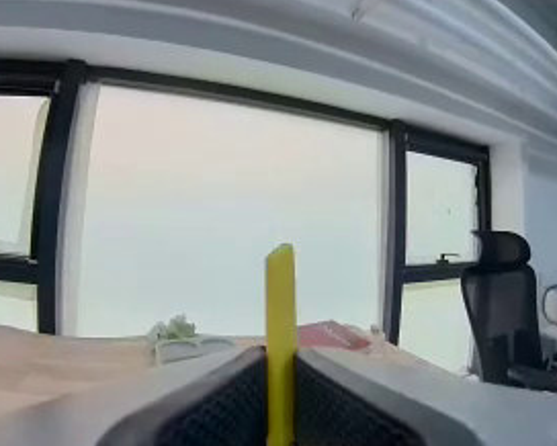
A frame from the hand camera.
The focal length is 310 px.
(1) Let me know the depth of the spot at pixel x=230, y=211.
Solution: 4.3 feet
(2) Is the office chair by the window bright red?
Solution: No, the office chair is black.
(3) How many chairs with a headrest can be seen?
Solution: There is one chair with a headrest, on the right.
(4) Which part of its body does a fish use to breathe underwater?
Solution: A fish uses its gills to breathe underwater.
(5) What's the depth to the thin yellow strip at x=279, y=369?
Solution: 0.3 feet
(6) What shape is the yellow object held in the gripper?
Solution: It is a long, narrow upright strip with a slanted top end.
